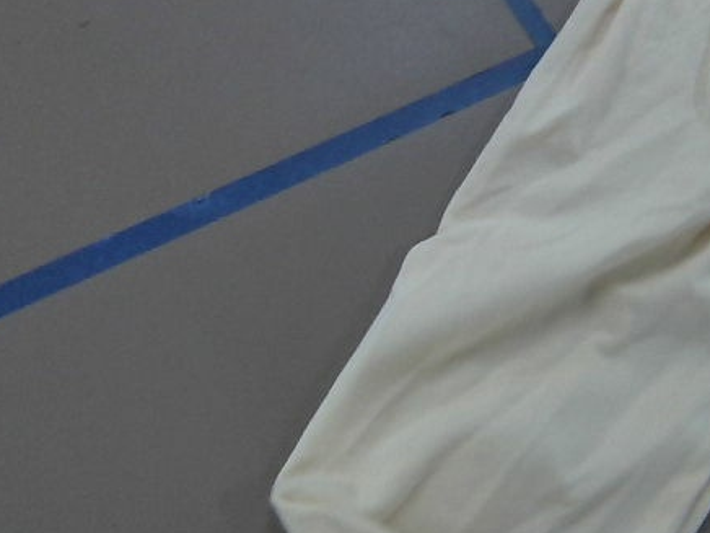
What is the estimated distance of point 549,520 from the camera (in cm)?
20.9

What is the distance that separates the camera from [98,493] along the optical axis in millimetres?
213

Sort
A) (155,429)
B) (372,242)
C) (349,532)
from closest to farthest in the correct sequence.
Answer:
(349,532), (155,429), (372,242)

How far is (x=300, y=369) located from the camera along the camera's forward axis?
22.8cm

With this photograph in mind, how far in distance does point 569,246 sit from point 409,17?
4.03 inches

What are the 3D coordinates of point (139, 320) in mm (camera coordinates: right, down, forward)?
(-65, 16, 231)

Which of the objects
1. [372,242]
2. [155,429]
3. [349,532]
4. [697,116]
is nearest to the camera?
[349,532]

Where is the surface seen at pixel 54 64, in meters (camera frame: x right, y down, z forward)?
(-0.100, -0.067, 0.261)

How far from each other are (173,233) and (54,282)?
38 millimetres

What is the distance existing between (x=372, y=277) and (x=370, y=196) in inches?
1.12

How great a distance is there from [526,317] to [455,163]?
5.8 cm

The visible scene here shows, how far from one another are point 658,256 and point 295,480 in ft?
0.444

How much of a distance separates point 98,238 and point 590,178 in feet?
0.524

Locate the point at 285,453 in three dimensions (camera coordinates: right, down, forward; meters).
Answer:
(-0.020, 0.054, 0.219)

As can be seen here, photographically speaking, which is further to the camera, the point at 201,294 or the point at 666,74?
the point at 666,74

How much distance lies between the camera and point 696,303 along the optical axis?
0.237m

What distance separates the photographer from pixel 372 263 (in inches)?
9.48

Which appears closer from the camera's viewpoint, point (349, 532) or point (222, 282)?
point (349, 532)

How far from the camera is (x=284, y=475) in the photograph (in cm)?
21.1

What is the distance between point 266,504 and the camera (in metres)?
0.213

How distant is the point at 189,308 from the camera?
233 millimetres

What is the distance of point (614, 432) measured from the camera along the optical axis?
0.726 ft

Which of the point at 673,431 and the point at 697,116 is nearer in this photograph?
the point at 673,431
